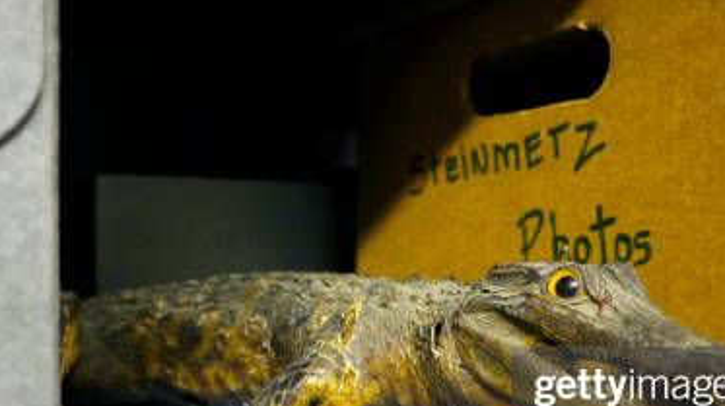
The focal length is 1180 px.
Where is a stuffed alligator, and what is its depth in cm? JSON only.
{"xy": [354, 356], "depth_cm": 52.0}
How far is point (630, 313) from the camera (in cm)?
45.2
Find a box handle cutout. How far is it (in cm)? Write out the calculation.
Pixel: (541, 70)
Edges: (471, 92), (609, 51)
Size in pixels = sqrt((609 - 471)^2 + (92 - 51)^2) = 144 px
Actual size ≈ 8.0 cm
Depth = focal length * actual size / size in pixels = 1180 * 8.0 / 144 = 65.6 cm
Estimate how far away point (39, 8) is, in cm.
36.0
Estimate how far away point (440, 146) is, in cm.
63.0
